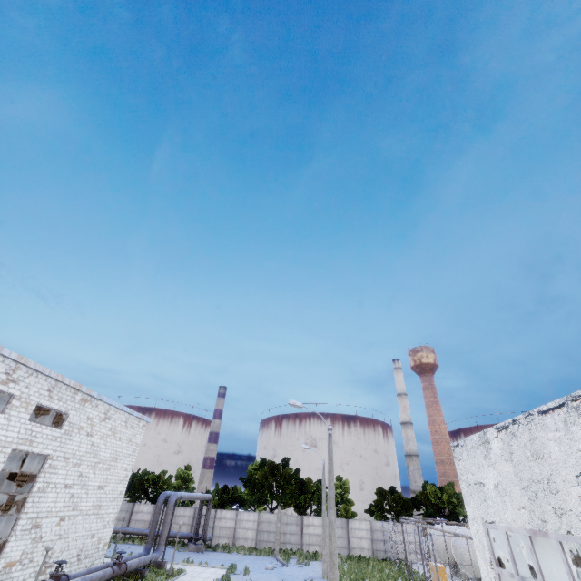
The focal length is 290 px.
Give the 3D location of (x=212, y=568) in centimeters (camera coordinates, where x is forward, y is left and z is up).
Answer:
(2606, 696, -2496)

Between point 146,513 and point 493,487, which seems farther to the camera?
point 146,513

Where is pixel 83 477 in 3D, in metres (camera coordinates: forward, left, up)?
(21.55, 15.39, -13.84)

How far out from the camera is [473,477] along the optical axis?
37.7 feet

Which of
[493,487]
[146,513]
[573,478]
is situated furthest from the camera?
[146,513]

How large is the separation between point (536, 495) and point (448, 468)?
243 ft

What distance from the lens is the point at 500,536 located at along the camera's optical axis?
37.3 feet

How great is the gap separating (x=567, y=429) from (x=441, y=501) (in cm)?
4471

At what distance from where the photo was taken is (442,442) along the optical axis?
228ft

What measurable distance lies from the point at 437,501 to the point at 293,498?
19.8 metres

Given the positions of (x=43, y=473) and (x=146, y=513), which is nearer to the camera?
(x=43, y=473)

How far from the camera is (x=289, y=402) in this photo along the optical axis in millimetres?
17047

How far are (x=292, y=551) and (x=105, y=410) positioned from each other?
29.5 metres

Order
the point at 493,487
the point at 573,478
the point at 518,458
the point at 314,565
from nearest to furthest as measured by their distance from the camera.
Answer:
the point at 573,478
the point at 518,458
the point at 493,487
the point at 314,565

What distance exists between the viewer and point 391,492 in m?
41.8

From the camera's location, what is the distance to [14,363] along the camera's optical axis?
16.6m

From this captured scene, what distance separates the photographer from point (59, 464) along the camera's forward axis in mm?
19562

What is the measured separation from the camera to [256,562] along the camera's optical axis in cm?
2972

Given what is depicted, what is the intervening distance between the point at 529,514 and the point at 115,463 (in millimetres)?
28831

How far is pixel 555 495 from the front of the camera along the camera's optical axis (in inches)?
297

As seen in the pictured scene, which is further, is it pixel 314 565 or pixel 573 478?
pixel 314 565

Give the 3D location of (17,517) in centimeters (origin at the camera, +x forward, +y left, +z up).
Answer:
(1698, 1595, -1330)

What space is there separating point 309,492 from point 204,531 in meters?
17.9
